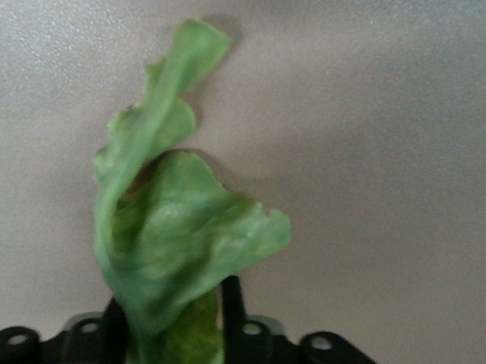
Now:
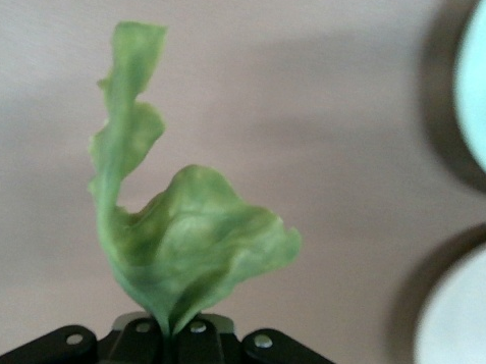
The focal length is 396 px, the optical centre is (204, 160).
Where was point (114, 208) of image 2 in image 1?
moved
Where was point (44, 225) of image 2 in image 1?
out of view
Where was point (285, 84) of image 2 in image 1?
out of view
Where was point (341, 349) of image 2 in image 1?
out of view
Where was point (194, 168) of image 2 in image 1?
moved
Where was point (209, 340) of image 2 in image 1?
on the gripper
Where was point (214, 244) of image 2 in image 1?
moved
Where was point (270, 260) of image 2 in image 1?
moved
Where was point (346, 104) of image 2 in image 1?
out of view
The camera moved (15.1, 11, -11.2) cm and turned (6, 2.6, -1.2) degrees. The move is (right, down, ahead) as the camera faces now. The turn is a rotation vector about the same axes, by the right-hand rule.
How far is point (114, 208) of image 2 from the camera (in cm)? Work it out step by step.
In image 1: it moved, so can't triangulate
Depth by eye ≈ 12.5 cm
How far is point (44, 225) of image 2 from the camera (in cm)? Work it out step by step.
In image 1: out of view, so can't triangulate
Depth by eye ≈ 29.5 cm
